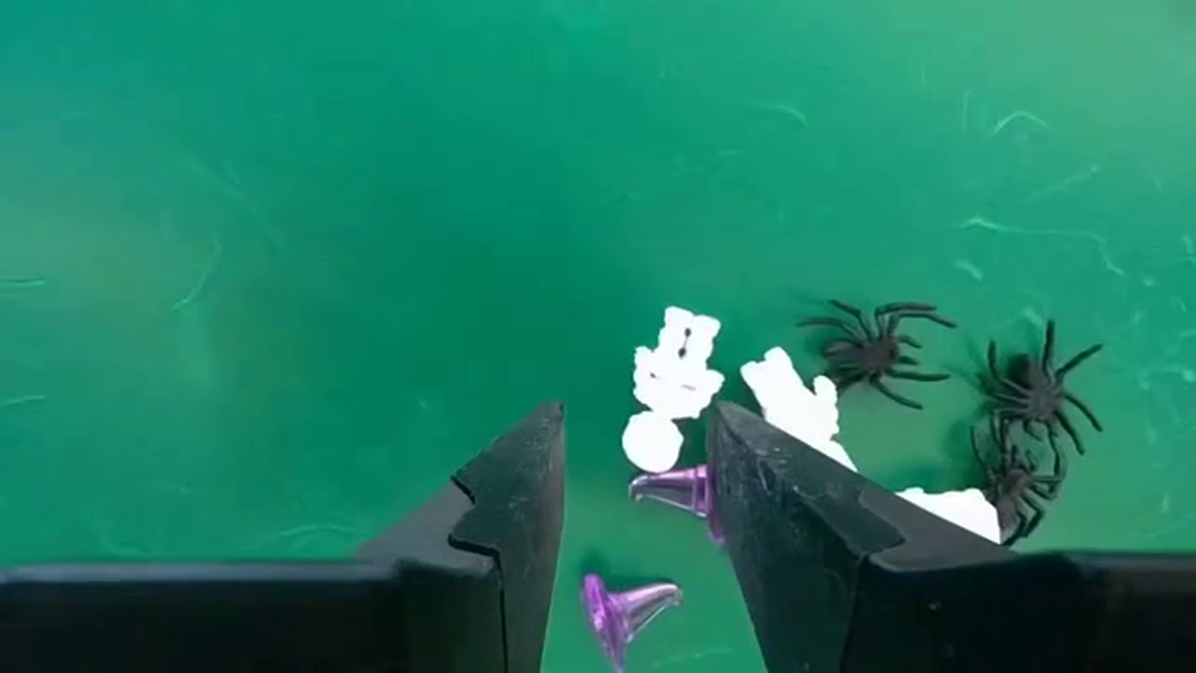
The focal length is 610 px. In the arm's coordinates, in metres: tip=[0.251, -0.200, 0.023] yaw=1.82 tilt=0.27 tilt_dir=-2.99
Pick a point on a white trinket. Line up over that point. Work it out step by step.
White trinket: at (668, 382)
Spot straight below the gripper: (638, 406)
Error right in the picture ~ 0.006 m
Error up in the picture ~ 0.005 m
Picture right, in the arm's axes = (cos(yaw), sin(yaw)) = (cos(1.82), sin(1.82)) = (-0.247, 0.969)
Picture up, in the arm's axes = (-sin(yaw), cos(yaw)) = (-0.969, -0.247)
Move = error right * picture right + error up * picture up = 0.006 * (-0.247, 0.969) + 0.005 * (-0.969, -0.247) = (-0.006, 0.005) m
New position = tip + move = (0.251, -0.200) + (-0.006, 0.005) = (0.245, -0.195) m
Length of the move = sqrt((-0.006)**2 + 0.005**2) = 0.008 m
Lined up before moving (within 0.02 m)? 0.008 < 0.02, so yes
